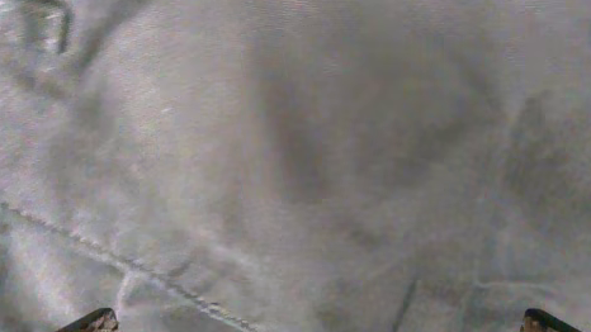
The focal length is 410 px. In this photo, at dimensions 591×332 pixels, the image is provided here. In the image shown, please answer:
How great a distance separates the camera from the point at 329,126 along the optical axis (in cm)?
13.6

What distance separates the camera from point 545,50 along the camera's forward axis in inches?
5.35

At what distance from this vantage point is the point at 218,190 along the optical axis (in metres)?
0.139

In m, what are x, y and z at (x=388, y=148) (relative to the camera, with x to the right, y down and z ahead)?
(0.033, -0.006, 0.142)

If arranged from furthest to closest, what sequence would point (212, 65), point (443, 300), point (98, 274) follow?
point (443, 300) → point (98, 274) → point (212, 65)

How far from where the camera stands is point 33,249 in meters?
0.138

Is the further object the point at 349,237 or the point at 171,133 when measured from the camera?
the point at 349,237

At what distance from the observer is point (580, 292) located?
0.605ft

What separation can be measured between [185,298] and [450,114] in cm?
11.7

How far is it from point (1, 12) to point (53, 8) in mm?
12

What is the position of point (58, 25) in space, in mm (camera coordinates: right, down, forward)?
(-63, -37, 115)

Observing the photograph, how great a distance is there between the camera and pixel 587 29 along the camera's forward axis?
0.443 ft

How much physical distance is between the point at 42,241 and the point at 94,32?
0.230ft

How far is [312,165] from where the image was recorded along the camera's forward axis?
5.52 inches

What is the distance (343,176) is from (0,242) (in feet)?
0.370

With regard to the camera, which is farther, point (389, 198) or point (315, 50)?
point (389, 198)

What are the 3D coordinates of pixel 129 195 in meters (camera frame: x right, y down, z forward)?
(-0.053, 0.010, 0.136)

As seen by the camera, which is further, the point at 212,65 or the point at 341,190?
the point at 341,190

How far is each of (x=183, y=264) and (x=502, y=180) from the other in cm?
12.4

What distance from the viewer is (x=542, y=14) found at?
0.131 m

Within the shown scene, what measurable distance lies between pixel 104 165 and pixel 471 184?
0.127m

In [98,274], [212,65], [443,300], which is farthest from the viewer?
[443,300]

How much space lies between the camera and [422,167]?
5.77 inches
